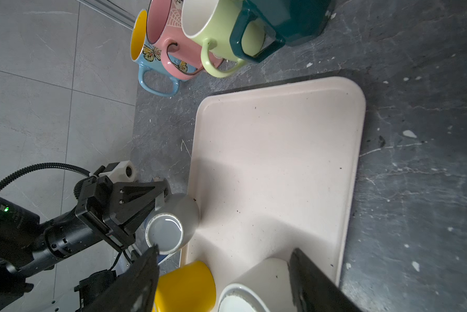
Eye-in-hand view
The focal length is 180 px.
How far is the beige tray at (277, 138) from where the fingertips are? I need it in inches. Answer in a sentence. Answer: The beige tray at (277, 138) is located 6.9 in from the end effector's fingertips.
Determine the lateral and vertical displacement of the end effector required to align it with the blue butterfly mug at (145, 54) in the tool frame. I need it in inches. Answer in a sentence. Answer: Getting the TCP in line with the blue butterfly mug at (145, 54) takes 5.8 in to the left and 3.9 in up.
I'd like the distance from the camera to the blue butterfly mug at (145, 54). I need it in inches. Answer in a sentence. Answer: The blue butterfly mug at (145, 54) appears at a camera distance of 12.4 in.
